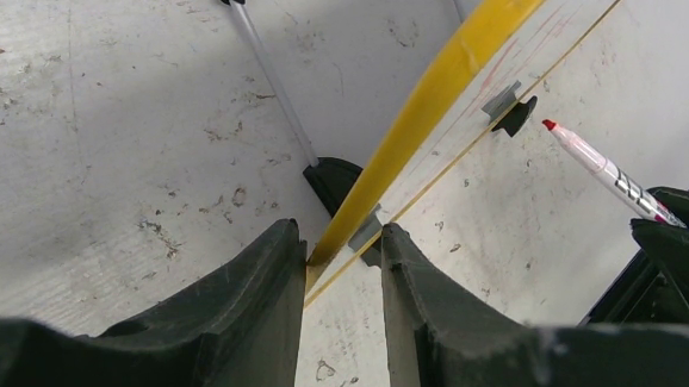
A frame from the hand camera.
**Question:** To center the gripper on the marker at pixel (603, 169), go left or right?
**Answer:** Right.

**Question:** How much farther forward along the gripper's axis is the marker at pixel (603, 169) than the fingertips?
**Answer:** 2.4 inches.

